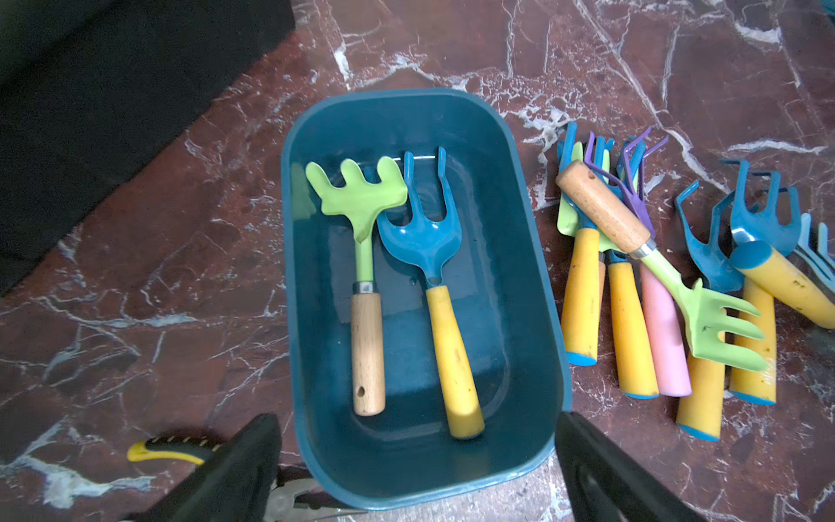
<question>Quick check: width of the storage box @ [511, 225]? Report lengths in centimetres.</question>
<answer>16.5 cm or so.</answer>
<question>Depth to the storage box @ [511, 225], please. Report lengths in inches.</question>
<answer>8.7 in, roughly.</answer>
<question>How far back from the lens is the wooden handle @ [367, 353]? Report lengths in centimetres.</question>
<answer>Roughly 20.8 cm from the viewpoint.</answer>
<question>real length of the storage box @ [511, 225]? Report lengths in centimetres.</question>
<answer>It's about 24.3 cm long.</answer>
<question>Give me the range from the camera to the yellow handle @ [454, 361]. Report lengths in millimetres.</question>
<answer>About 209 mm from the camera.</answer>
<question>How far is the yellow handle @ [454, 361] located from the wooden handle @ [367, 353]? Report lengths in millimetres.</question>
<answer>My estimate is 62 mm.</answer>
